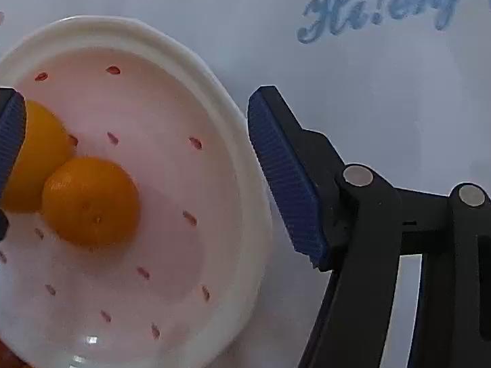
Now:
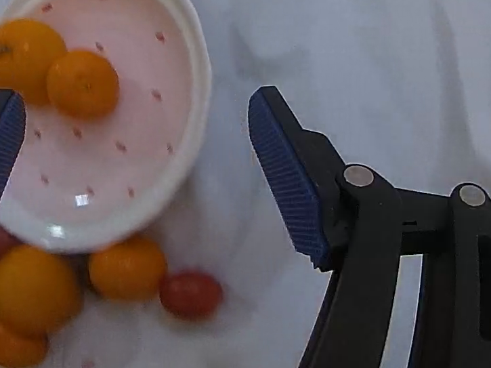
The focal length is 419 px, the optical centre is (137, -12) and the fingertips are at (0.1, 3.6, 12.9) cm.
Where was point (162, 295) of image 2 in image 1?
out of view
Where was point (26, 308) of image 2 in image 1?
out of view
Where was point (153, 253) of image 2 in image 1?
out of view
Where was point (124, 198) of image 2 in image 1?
[147, 338]
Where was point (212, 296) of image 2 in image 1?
out of view
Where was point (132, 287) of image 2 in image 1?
out of view
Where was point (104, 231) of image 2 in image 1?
out of view
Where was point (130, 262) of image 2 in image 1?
out of view
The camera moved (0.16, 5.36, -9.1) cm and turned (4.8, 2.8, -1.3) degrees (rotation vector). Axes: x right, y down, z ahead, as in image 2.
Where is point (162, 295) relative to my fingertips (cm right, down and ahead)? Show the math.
In image 1: out of view, so can't triangulate
Depth ≈ 17.6 cm
Right of the camera ≈ 1.3 cm
Down from the camera ≈ 16.1 cm
Offset = (right, down, depth) - fingertips = (1.3, 16.1, 17.6) - (0.1, 3.6, 12.9) = (1.2, 12.5, 4.7) cm
Would the fingertips close on that exact spot? no
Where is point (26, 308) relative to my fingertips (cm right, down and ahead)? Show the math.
In image 1: out of view, so can't triangulate
Depth ≈ 18.0 cm
Right of the camera ≈ -6.3 cm
Down from the camera ≈ 18.2 cm
Offset = (right, down, depth) - fingertips = (-6.3, 18.2, 18.0) - (0.1, 3.6, 12.9) = (-6.4, 14.6, 5.1) cm
Would the fingertips close on that exact spot? no
